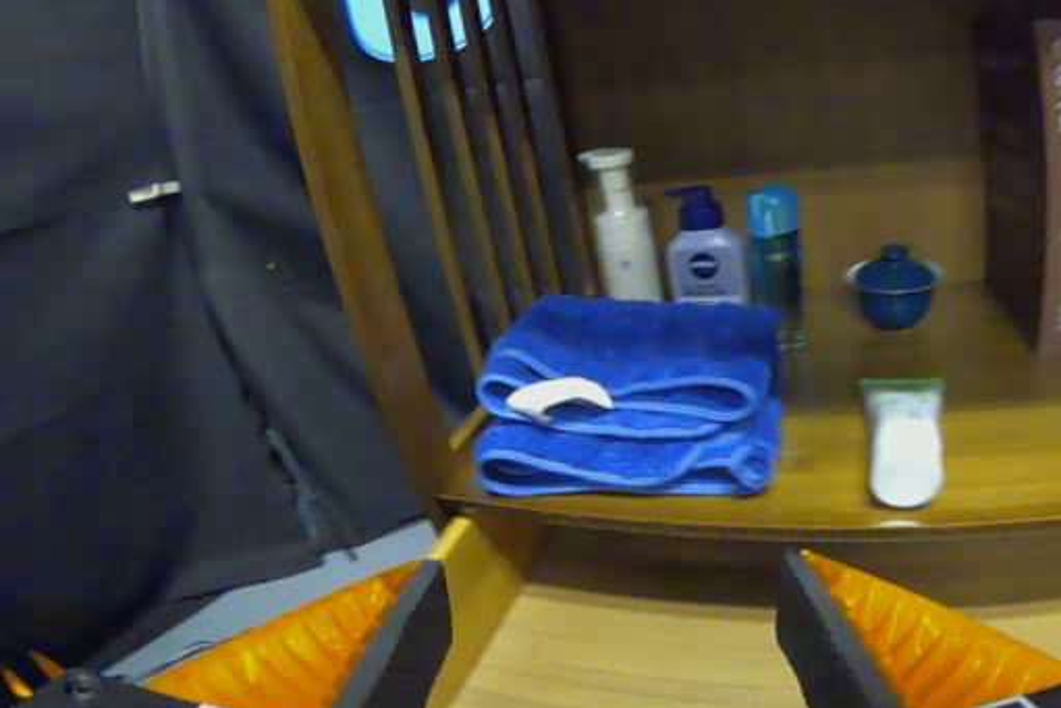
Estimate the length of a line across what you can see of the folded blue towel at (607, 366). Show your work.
Actual span ≈ 17.0 cm
Endpoints: (482, 359), (772, 376)
Span in the image = √((772 − 482)² + (376 − 359)²) = 290 px
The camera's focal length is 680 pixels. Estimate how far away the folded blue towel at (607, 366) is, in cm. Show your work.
Depth = focal length × actual span ÷ span in the image = 680 × 17.0 ÷ 290 = 39.9 cm
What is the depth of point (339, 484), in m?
1.258
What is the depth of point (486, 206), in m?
0.498
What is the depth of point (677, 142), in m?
0.610
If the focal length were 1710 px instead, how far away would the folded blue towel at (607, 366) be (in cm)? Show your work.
Depth = focal length × actual span ÷ span in the image = 1710 × 17.0 ÷ 290 = 100.2 cm
